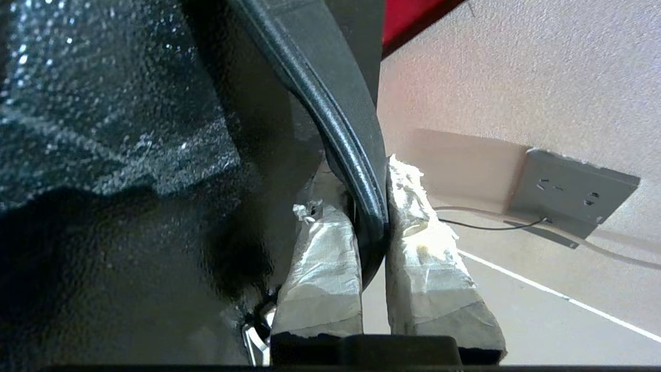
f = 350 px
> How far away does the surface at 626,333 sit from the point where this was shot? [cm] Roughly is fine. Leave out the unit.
57
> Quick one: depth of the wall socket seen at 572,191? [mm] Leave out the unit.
355
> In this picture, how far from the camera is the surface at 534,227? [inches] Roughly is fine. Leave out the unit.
18
